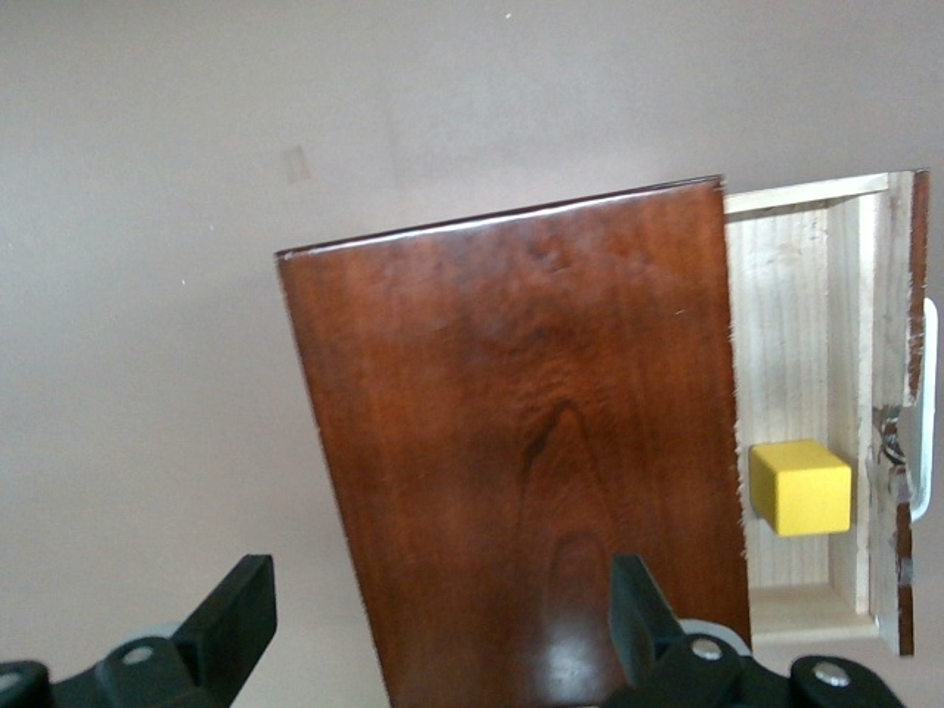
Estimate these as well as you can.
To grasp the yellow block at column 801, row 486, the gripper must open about 2.8 inches.
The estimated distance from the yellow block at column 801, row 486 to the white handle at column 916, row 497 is 2.7 inches.
